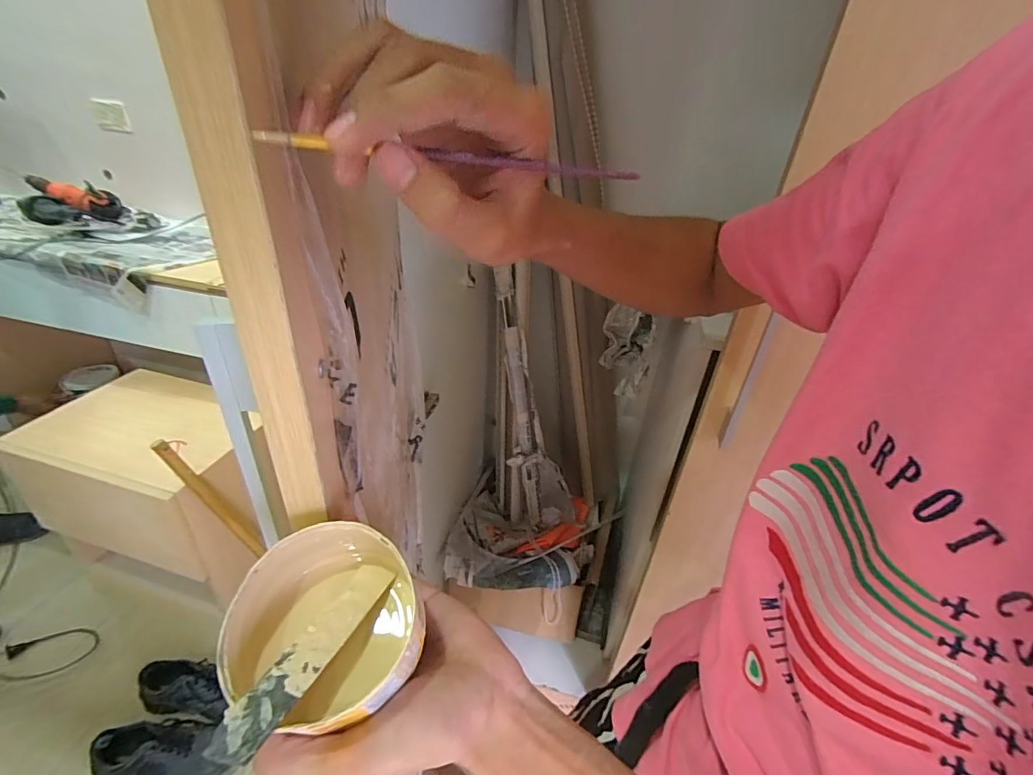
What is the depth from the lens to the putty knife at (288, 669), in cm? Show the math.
Opposite edges: (371, 565), (211, 763)
Physical size parallel to the image plane ≈ 11.8 cm
Size in pixels = √((371 − 211)² + (763 − 565)²) = 255 px
Focal length ≈ 470 px
Distance = focal length × physical size ÷ size in pixels = 470 × 11.8 ÷ 255 = 21.7 cm
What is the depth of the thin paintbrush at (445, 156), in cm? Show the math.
Opposite edges: (253, 137), (639, 178)
Physical size parallel to the image plane ≈ 15.8 cm
Size in pixels = √((639 − 253)² + (178 − 137)²) = 388 px
Distance = focal length × physical size ÷ size in pixels = 470 × 15.8 ÷ 388 = 19.1 cm
